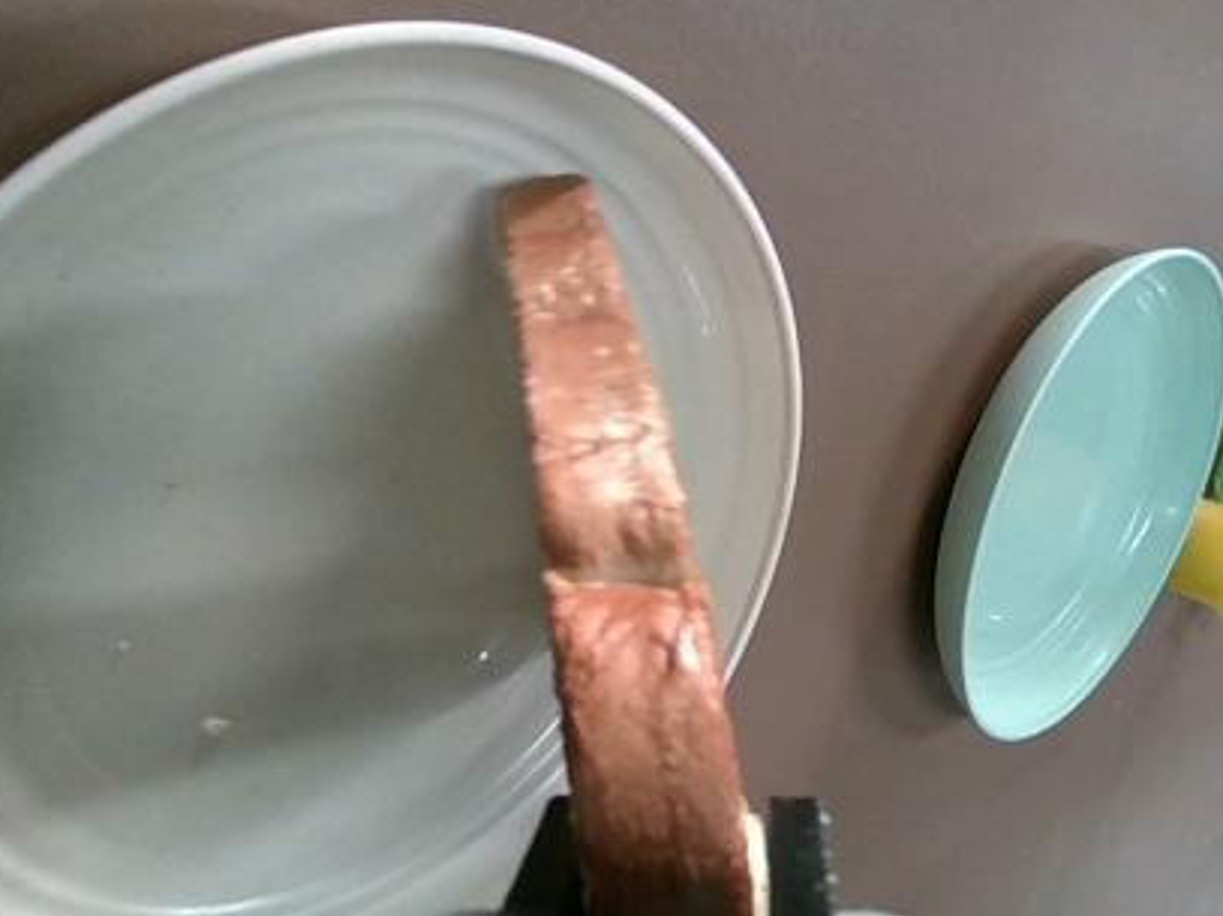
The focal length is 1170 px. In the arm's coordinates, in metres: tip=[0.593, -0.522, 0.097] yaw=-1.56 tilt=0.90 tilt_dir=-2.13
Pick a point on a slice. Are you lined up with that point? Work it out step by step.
Slice: pixel (617, 563)
Spot straight below the gripper: (330, 581)
Offset right in the picture ≈ 0.001 m
Offset up in the picture ≈ 0.046 m
Picture right, in the arm's axes = (cos(yaw), sin(yaw)) = (cos(-1.56), sin(-1.56)) = (0.011, -1.000)
Picture up, in the arm's axes = (-sin(yaw), cos(yaw)) = (1.000, 0.011)
Move = offset right * picture right + offset up * picture up = 0.001 * (0.011, -1.000) + 0.046 * (1.000, 0.011) = (0.046, 0.000) m
Goal = tip + move = (0.593, -0.522) + (0.046, 0.000) = (0.639, -0.522) m
Distance to move = sqrt(0.046^2 + 0.000^2) = 0.046 m
Lined up (within 0.02 m)? 0.046 >= 0.02, so no
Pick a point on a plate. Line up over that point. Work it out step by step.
Plate: pixel (181, 596)
Spot straight below the gripper: (330, 581)
Offset right in the picture ≈ -0.026 m
Offset up in the picture ≈ 0.012 m
Picture right, in the arm's axes = (cos(yaw), sin(yaw)) = (cos(-1.56), sin(-1.56)) = (0.011, -1.000)
Picture up, in the arm's axes = (-sin(yaw), cos(yaw)) = (1.000, 0.011)
Move = offset right * picture right + offset up * picture up = -0.026 * (0.011, -1.000) + 0.012 * (1.000, 0.011) = (0.012, 0.026) m
Goal = tip + move = (0.593, -0.522) + (0.012, 0.026) = (0.605, -0.496) m
Distance to move = sqrt(0.012^2 + 0.026^2) = 0.029 m
Lined up to begin with (within 0.02 m)? 0.029 >= 0.02, so no
